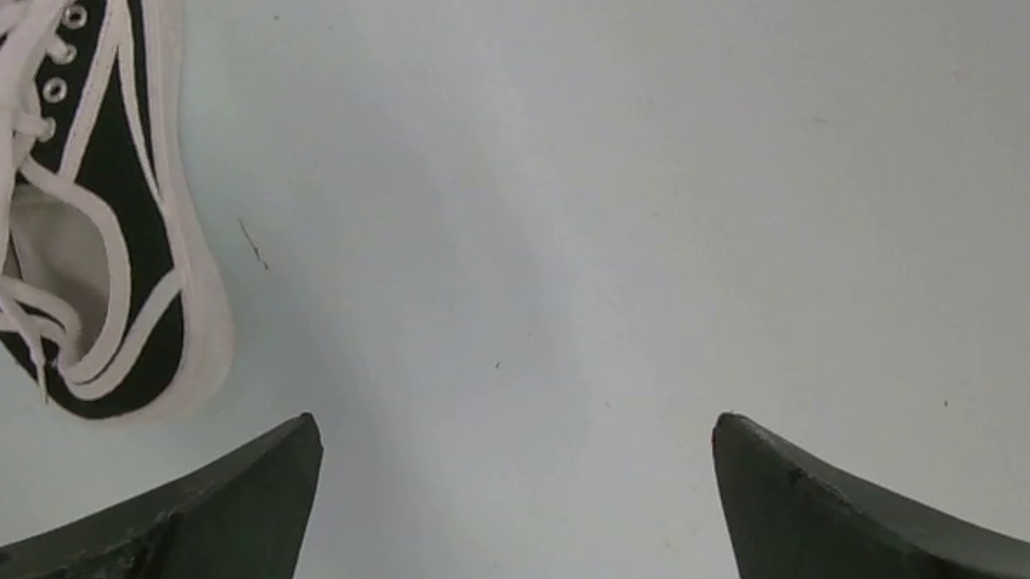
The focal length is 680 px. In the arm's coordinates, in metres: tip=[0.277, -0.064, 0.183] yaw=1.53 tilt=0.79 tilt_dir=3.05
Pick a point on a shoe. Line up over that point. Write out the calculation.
Shoe: at (86, 262)
Spot straight below the gripper: (498, 347)
Gap right in the image ≈ -0.157 m
Gap up in the image ≈ 0.040 m
Image right, in the arm's axes = (cos(yaw), sin(yaw)) = (cos(1.53), sin(1.53)) = (0.041, 0.999)
Image up, in the arm's axes = (-sin(yaw), cos(yaw)) = (-0.999, 0.041)
Move = gap right × image right + gap up × image up = -0.157 × (0.041, 0.999) + 0.040 × (-0.999, 0.041) = (-0.046, -0.155) m
New position = tip + move = (0.277, -0.064) + (-0.046, -0.155) = (0.231, -0.219) m
Length of the move = √((-0.046)² + (-0.155)²) = 0.162 m
Lined up before the move (within 0.02 m)? 0.162 ≥ 0.02, so no
